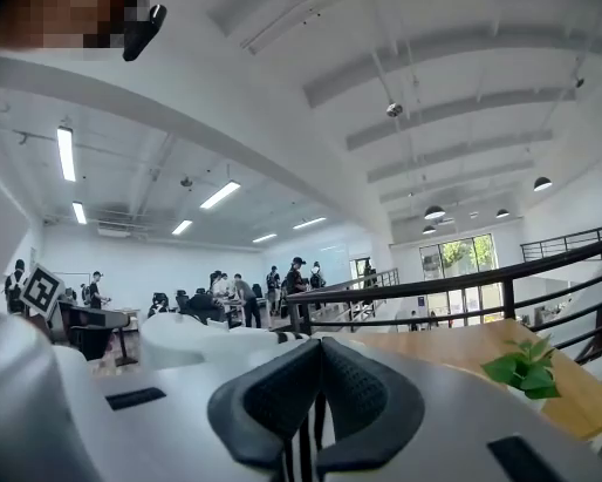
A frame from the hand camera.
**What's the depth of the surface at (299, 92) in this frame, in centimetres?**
approximately 219.2cm

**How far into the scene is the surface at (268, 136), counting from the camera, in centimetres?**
approximately 152.5cm

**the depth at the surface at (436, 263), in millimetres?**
approximately 5071mm

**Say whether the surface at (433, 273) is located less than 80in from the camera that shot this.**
no

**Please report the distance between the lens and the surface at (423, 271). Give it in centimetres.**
approximately 518.1cm

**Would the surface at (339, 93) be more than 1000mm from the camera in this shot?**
yes

